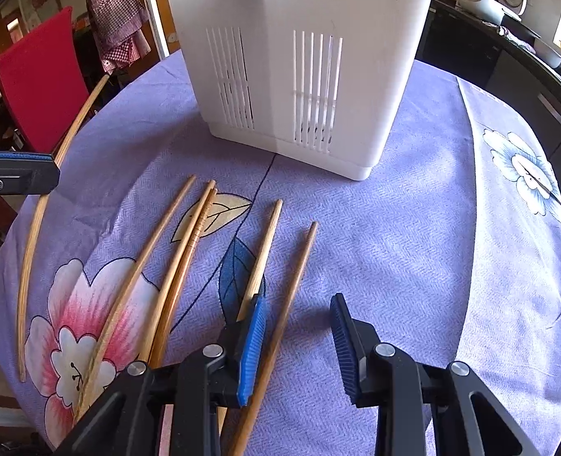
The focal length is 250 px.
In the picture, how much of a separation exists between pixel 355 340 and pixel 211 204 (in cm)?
11.9

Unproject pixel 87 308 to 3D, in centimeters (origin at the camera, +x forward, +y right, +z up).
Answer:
(12.8, -13.1, -5.1)

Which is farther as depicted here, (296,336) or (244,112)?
(244,112)

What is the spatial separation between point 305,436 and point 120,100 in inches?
15.47

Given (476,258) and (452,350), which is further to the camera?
(476,258)

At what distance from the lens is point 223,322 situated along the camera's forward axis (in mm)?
125

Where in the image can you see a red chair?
(36, 77)

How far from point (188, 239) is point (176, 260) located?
15mm

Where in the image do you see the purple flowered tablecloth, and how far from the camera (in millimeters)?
(420, 238), 143 millimeters

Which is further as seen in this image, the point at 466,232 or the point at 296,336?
the point at 466,232

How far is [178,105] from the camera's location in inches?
9.04

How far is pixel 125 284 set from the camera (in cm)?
13.4

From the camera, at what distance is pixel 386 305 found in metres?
0.12

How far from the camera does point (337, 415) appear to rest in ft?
0.32

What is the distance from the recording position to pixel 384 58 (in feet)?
0.28

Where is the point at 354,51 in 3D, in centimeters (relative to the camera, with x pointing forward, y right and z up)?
(8.9, 3.1, 7.8)

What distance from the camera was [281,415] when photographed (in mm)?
99

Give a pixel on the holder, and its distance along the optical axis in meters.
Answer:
[297, 61], 0.106 meters

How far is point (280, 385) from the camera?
0.11 m

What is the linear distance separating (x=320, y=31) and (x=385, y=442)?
14.6 centimetres
